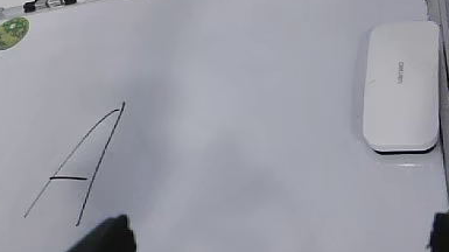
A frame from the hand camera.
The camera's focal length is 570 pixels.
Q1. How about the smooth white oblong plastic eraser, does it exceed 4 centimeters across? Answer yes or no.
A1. yes

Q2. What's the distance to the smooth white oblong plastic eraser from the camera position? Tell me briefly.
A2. Looking through the camera, the smooth white oblong plastic eraser is about 48.3 centimeters away.

